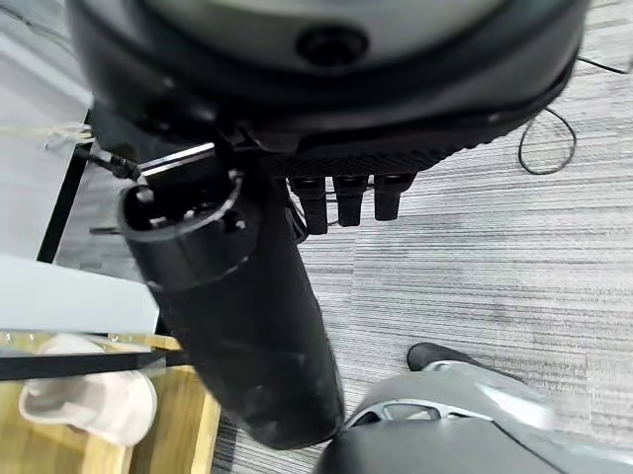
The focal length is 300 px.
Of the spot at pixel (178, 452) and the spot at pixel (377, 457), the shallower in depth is the spot at pixel (377, 457).
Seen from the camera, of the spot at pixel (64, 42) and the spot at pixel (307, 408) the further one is the spot at pixel (64, 42).
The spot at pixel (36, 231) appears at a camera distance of 1.044 metres.
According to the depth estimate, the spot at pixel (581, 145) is 0.562 metres from the camera.
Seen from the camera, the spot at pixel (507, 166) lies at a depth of 0.600 metres.
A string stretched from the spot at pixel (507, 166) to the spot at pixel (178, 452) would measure 0.838 metres.
